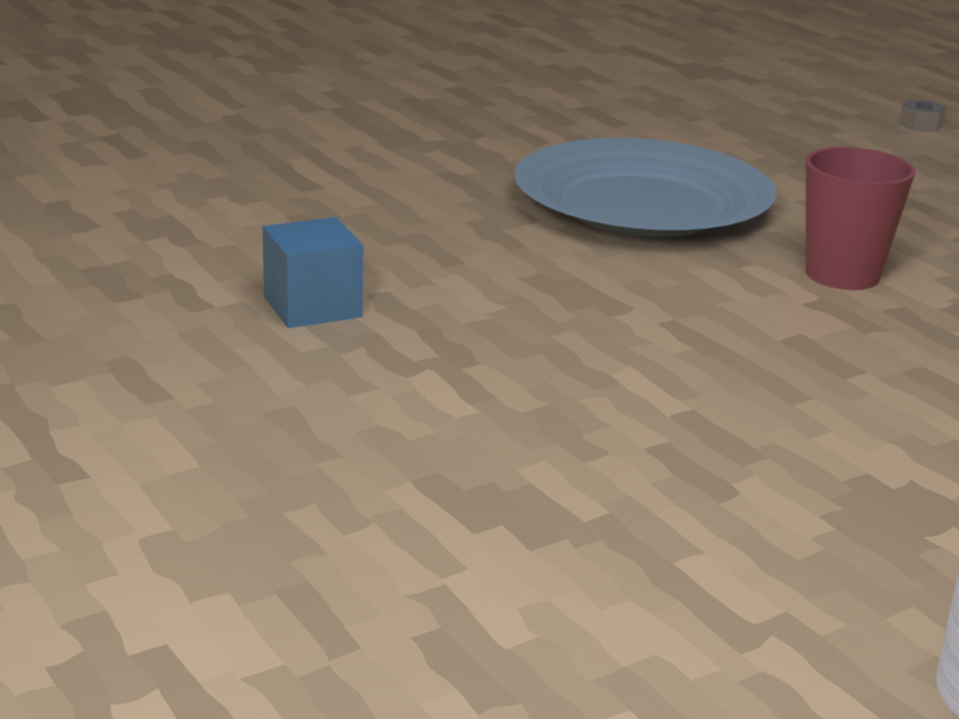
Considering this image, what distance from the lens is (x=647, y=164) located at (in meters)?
1.165

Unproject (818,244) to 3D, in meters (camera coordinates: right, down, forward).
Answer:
(0.215, -0.073, 0.992)

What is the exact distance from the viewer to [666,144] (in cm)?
117.8

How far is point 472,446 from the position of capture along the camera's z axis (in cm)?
80.0

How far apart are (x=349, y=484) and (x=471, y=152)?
1.624ft

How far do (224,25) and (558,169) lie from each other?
49.7 cm

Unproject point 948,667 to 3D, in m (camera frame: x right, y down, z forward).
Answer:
(0.188, 0.124, 0.628)

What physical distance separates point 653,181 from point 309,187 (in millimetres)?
251

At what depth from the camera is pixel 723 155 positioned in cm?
115.8

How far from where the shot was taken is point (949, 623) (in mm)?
629

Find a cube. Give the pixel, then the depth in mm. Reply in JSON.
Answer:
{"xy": [312, 272], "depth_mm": 903}

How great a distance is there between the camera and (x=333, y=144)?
1.202 metres

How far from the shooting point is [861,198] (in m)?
0.961

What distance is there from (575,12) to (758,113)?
0.341m

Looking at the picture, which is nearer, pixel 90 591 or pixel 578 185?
pixel 90 591

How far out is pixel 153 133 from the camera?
47.53 inches

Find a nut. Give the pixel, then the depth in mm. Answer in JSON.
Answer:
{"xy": [922, 116], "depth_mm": 1290}

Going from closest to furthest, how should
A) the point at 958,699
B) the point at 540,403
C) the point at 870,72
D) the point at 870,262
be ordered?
1. the point at 958,699
2. the point at 540,403
3. the point at 870,262
4. the point at 870,72

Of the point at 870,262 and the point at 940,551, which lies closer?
the point at 940,551
